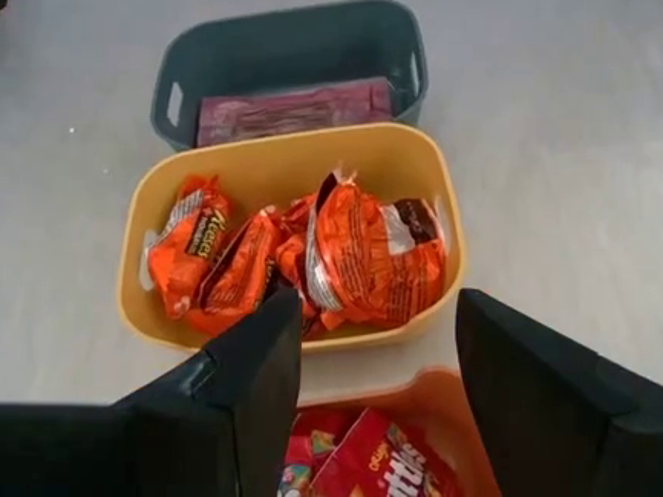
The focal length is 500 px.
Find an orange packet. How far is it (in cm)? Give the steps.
Pixel: (182, 253)
Edge pixels: (162, 232), (215, 259)
Size in the image = √((215 − 162)² + (259 − 232)²) = 59 px
Real size ≈ 3.0 cm
Distance = focal length × real size ÷ size in the image = 500 × 3.0 ÷ 59 = 25.4 cm
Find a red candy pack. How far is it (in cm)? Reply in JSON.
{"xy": [383, 464], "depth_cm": 17.8}
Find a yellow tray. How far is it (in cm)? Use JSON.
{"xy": [271, 168], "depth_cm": 26.8}
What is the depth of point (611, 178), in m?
0.28
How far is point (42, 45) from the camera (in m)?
0.44
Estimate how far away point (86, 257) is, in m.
0.31
